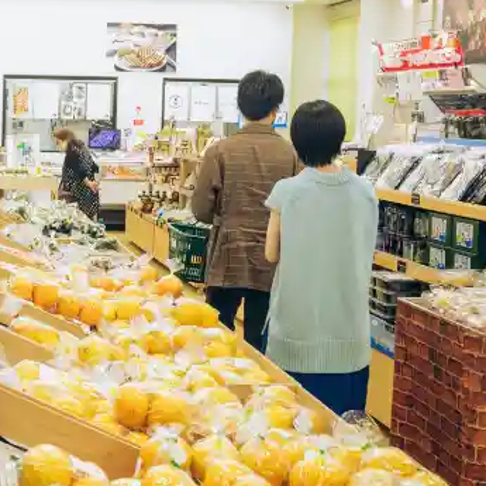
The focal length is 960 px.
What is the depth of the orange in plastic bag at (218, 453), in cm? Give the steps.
Endpoints: (192, 470), (236, 449)
Actual size ≈ 10.8 cm
Apparent size = √((236 - 192)² + (470 - 449)²) = 49 px
Distance = focal length · actual size / apparent size = 960 · 10.8 / 49 = 211.6 cm
